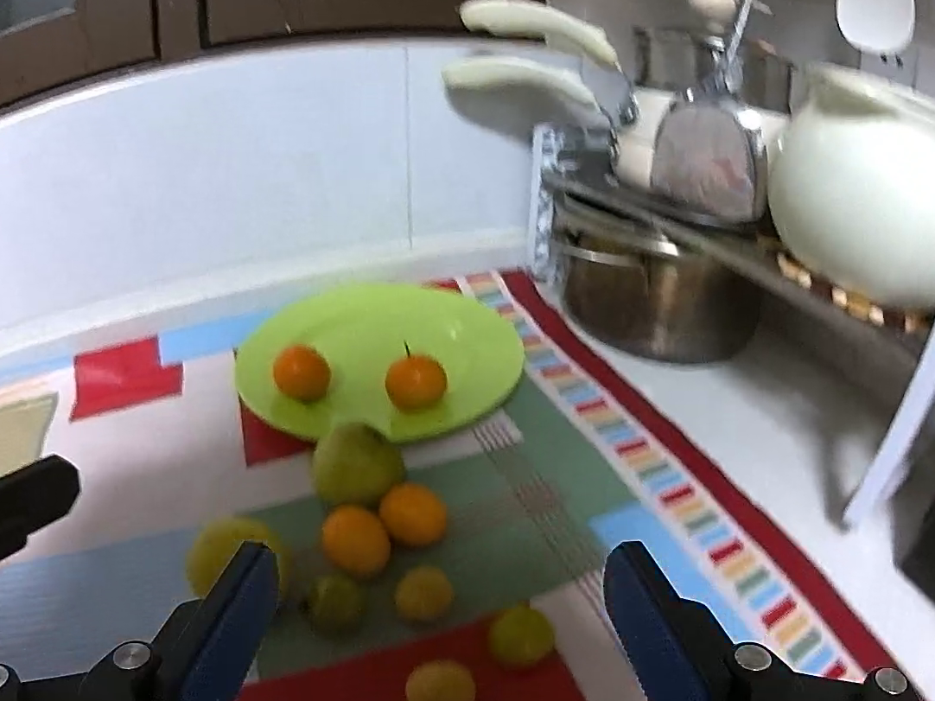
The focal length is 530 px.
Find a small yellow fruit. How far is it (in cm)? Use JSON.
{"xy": [441, 690], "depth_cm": 18.8}
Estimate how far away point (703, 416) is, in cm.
36.7
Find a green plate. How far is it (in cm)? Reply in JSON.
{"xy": [364, 327], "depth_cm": 45.4}
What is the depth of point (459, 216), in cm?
50.8
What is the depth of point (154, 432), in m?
0.349
